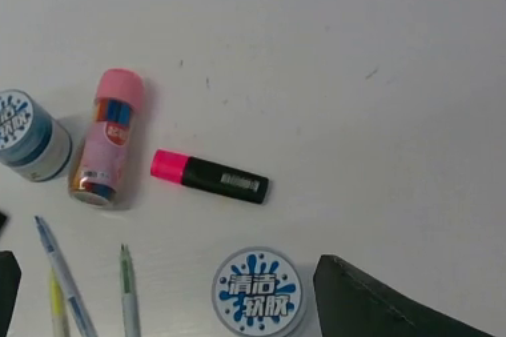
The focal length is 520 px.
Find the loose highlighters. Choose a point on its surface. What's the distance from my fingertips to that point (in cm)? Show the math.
Where the fingertips would meet: at (162, 267), depth ≈ 14.9 cm
Loose highlighters: at (212, 177), depth ≈ 44.9 cm
Ahead = object depth - fingertip depth = 44.9 - 14.9 = 30.0 cm
Right of the fingertips ≈ 3.1 cm
Down from the fingertips ≈ -3.8 cm
Total distance = √(ahead² + right² + down²) = √(30.0² + 3.1² + (-3.8)²) = 30.4 cm
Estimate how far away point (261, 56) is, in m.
0.491
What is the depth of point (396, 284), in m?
0.394
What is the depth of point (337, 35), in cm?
47.6
